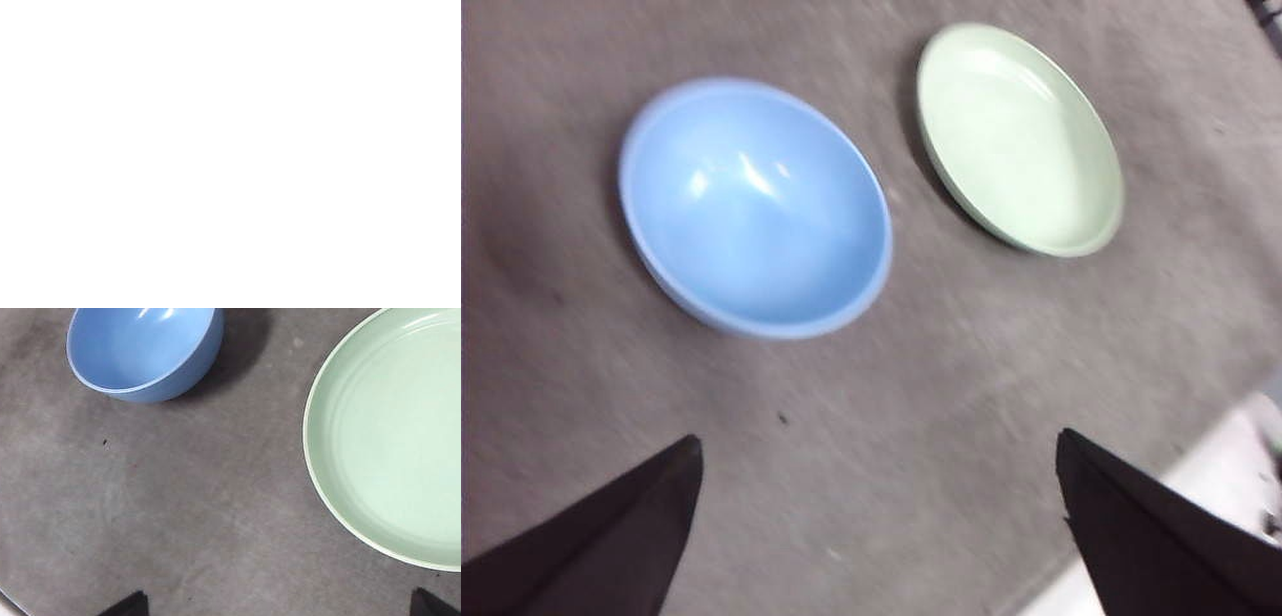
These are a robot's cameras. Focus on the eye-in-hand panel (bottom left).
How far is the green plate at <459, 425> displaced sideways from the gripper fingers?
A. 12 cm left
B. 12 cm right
B
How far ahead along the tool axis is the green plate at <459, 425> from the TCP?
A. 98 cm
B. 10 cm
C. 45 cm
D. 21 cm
D
